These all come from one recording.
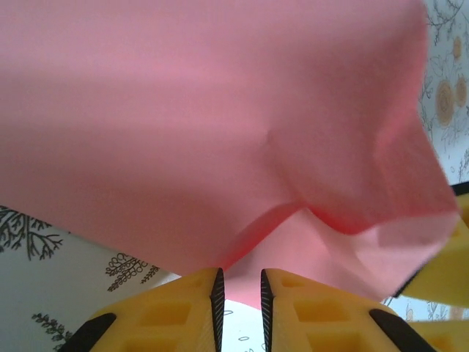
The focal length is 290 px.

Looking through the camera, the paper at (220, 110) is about 108mm away.
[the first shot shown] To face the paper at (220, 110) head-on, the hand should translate 8mm left and 47mm up.
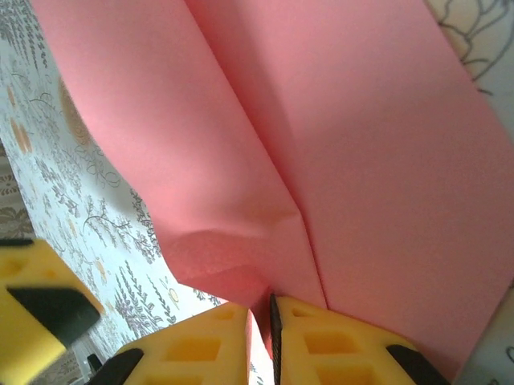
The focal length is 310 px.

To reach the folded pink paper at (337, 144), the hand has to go right.
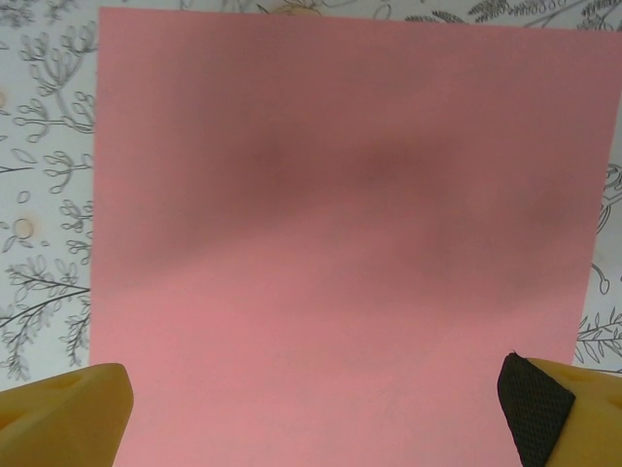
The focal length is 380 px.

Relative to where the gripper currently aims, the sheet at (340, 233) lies 10mm right and 9mm up.
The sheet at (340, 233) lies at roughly 147mm from the camera.
